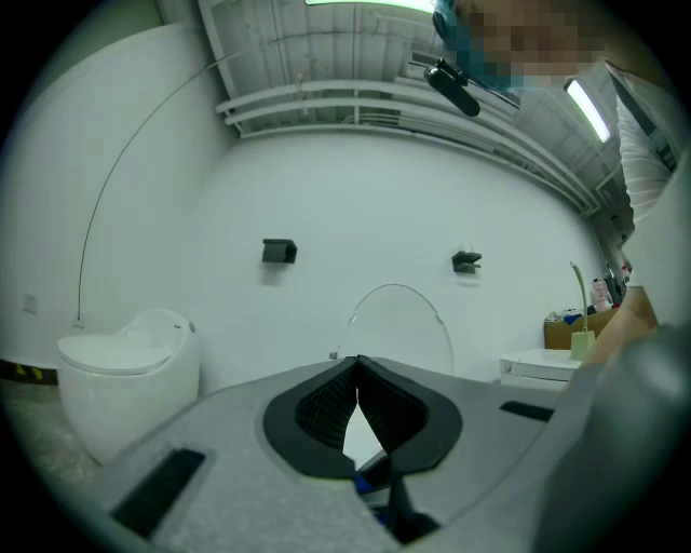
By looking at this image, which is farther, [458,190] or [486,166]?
[486,166]

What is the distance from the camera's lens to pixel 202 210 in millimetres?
1062

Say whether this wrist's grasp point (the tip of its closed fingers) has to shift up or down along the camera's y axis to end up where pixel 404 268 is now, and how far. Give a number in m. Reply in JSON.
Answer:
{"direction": "up", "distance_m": 0.094}

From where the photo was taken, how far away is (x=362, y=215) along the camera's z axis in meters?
1.023

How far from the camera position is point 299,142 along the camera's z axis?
4.365ft

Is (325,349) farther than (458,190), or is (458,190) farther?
(458,190)

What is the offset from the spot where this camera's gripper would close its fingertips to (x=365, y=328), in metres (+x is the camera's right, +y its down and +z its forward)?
(0.042, 0.115, 0.389)

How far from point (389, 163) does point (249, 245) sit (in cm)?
127.1

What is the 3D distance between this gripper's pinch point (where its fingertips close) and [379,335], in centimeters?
41.2

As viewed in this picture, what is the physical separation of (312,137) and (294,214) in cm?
105.4

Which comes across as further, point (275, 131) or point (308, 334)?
point (275, 131)

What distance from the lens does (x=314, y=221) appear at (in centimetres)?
100.5

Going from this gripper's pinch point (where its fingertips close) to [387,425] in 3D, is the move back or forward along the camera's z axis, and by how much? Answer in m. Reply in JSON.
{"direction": "back", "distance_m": 0.041}

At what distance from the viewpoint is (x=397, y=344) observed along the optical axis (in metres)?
0.476

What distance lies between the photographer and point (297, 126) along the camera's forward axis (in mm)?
1341

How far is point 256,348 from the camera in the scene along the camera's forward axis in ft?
2.463

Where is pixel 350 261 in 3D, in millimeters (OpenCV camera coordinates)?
(4, -77, 916)

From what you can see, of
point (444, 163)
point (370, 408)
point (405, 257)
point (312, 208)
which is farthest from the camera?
point (444, 163)

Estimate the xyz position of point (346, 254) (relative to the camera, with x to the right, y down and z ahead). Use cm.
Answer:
(-2.0, -12.2, 93.1)

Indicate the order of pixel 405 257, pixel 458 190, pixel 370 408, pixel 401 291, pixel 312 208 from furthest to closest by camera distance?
pixel 458 190
pixel 312 208
pixel 405 257
pixel 401 291
pixel 370 408

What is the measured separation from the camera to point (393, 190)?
3.625ft

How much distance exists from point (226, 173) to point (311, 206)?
1.090 meters

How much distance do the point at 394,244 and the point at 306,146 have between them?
1308mm

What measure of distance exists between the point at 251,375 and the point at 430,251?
124.6 cm

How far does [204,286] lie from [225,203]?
0.701 metres

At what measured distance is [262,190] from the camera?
110.7cm

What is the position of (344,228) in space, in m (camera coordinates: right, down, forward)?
(-0.029, -0.292, 0.989)
